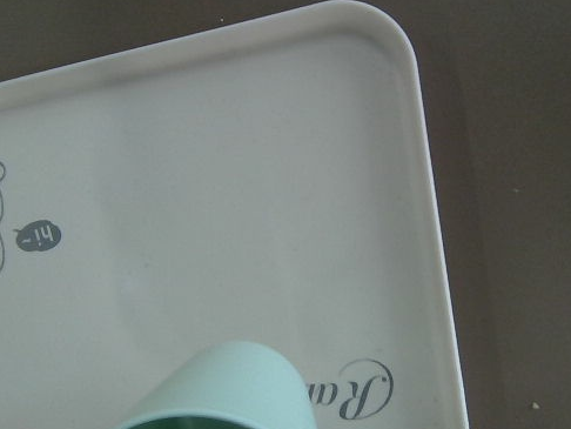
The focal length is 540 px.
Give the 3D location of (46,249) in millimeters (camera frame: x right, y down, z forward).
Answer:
(-126, 19, 286)

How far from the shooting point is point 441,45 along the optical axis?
0.24m

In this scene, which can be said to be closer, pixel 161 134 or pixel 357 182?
pixel 357 182

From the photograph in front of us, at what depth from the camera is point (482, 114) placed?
23.3cm

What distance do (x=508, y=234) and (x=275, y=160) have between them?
0.11m

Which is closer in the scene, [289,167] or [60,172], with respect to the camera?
[289,167]

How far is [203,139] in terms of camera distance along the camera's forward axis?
0.26 m

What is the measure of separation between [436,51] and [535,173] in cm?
6.7

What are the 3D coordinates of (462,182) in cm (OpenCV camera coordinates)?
(7.6, -1.4, 23.5)

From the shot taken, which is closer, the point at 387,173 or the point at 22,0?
the point at 387,173

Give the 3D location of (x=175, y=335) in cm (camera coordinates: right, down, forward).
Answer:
(-5.5, 6.0, 26.8)

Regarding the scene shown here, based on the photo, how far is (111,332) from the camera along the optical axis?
277 mm

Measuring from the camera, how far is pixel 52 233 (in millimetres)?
285

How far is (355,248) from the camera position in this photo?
9.68 inches

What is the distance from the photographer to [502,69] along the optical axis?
0.23m

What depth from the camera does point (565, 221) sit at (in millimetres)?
226

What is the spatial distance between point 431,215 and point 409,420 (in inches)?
3.63

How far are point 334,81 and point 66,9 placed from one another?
146mm

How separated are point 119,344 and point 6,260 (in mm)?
79

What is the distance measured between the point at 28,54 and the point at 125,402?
0.19 metres

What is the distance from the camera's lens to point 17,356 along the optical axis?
0.958 feet
